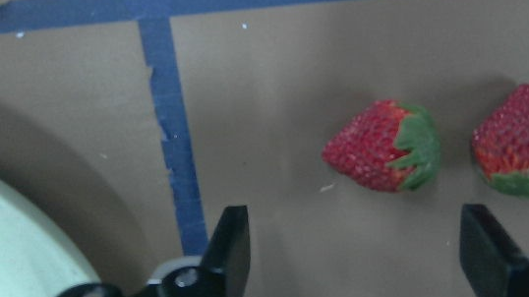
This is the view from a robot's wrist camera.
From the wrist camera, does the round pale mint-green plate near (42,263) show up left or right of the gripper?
left
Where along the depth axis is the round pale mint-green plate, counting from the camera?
149mm
